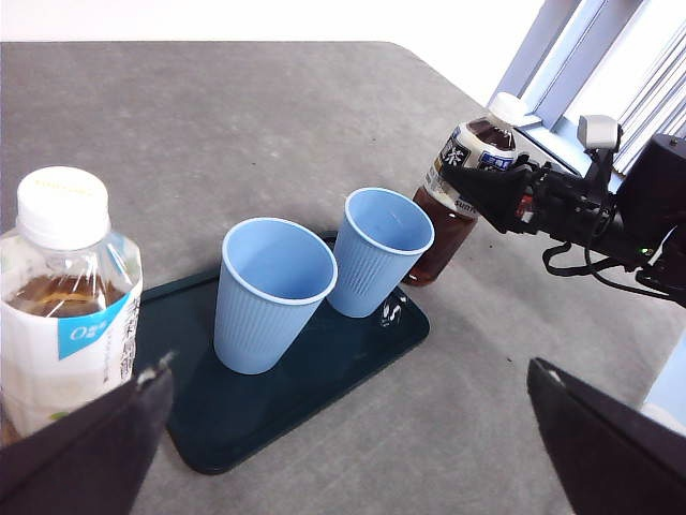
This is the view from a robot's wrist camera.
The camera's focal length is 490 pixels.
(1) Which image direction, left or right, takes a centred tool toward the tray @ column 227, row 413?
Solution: left
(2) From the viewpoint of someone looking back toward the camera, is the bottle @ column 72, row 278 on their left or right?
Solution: right
